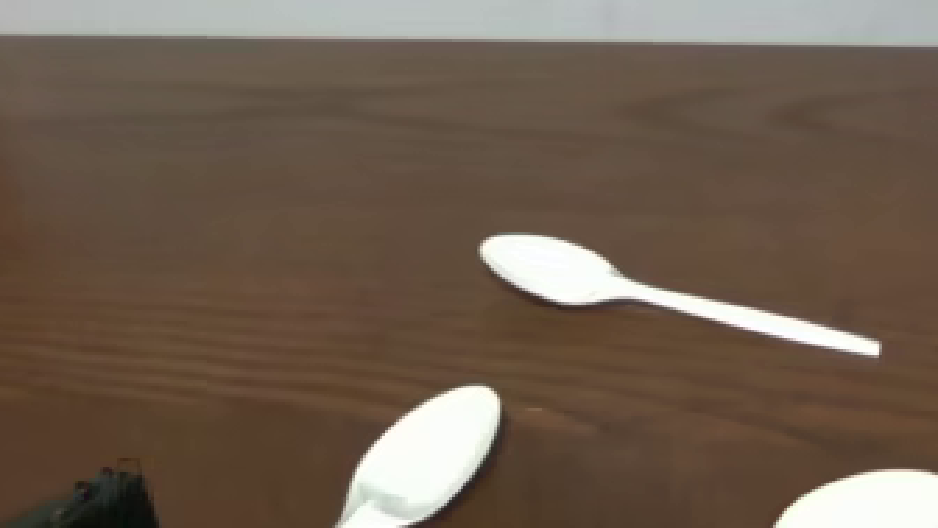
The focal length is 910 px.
Q1. If the white plastic spoon @ (872, 523) were pushed sideways toward the image's middle, would it go left or right?
A1. left

Q2. In a per-half count of items, which half's total, right or left, does the white plastic spoon @ (872, 523) not add to?
A2. left

